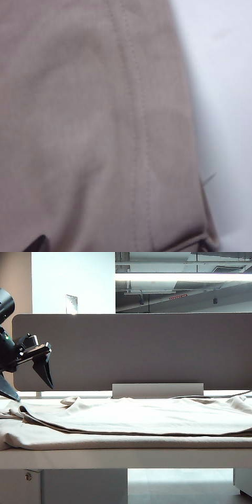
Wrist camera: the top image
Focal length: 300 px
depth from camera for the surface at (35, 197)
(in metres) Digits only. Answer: 0.143
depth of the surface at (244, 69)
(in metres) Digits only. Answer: 0.114
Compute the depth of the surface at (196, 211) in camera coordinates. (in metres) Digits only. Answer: 0.114
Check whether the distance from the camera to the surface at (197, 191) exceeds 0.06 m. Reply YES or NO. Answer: YES.
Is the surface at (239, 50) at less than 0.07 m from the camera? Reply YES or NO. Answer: NO.
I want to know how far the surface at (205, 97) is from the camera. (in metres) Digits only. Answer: 0.119
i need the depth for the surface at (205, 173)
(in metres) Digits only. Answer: 0.116
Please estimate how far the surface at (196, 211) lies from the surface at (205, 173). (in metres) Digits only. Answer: 0.015
